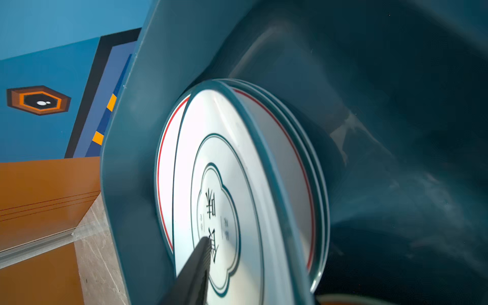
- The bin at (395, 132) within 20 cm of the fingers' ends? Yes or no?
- yes
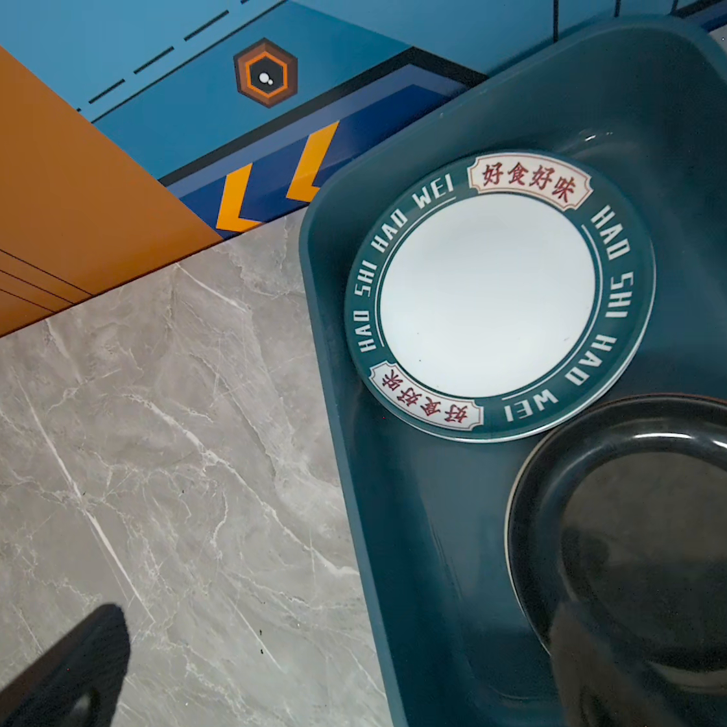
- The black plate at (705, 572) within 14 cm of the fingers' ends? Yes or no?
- no
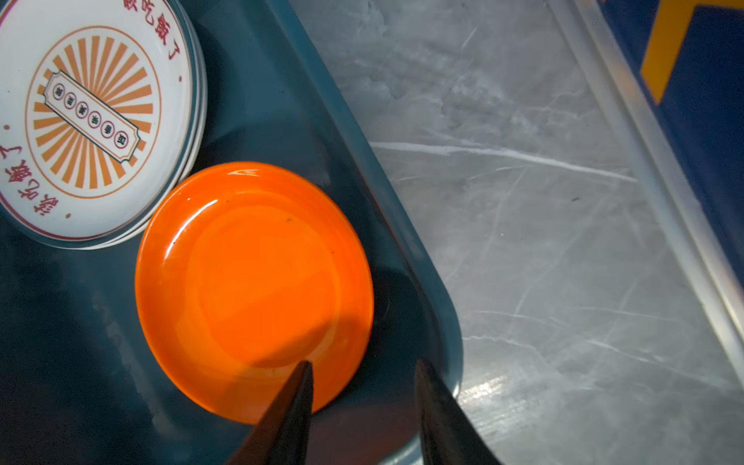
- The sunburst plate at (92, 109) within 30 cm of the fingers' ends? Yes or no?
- yes
